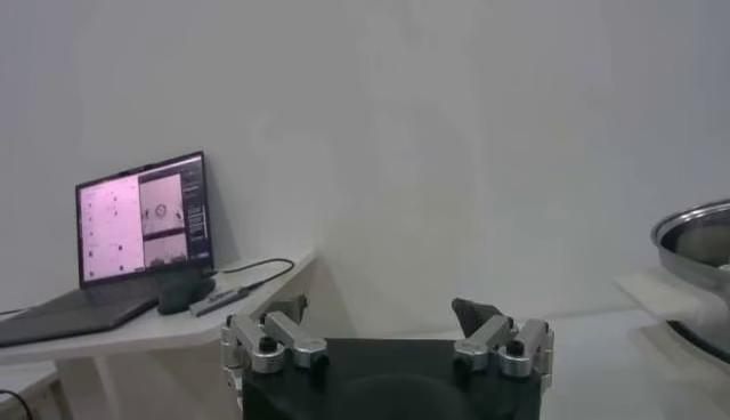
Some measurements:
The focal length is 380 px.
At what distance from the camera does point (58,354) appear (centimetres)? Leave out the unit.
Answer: 51.9
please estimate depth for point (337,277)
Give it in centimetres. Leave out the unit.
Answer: 78.1
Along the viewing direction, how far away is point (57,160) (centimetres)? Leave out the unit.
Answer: 95.4
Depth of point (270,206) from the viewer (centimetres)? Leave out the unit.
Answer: 80.2
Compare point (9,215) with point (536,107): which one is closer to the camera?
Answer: point (536,107)
